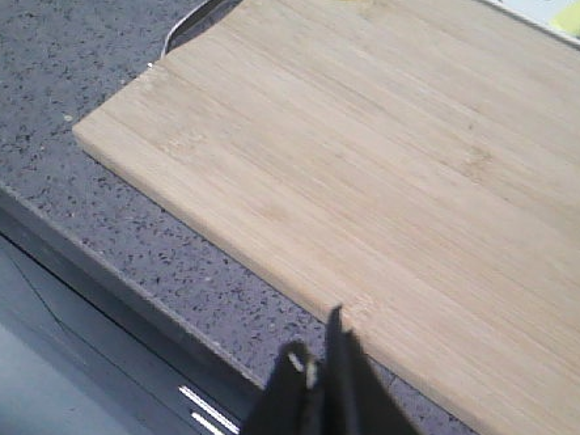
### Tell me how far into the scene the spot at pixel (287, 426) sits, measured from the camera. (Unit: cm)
8.4 cm

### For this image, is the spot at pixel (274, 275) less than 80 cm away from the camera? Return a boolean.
True

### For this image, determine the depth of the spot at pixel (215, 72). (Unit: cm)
37.9 cm

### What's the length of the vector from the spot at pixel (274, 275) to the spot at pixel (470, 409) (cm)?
10.9 cm

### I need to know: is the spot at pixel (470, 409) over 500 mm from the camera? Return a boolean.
False

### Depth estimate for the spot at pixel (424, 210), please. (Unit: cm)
33.3 cm

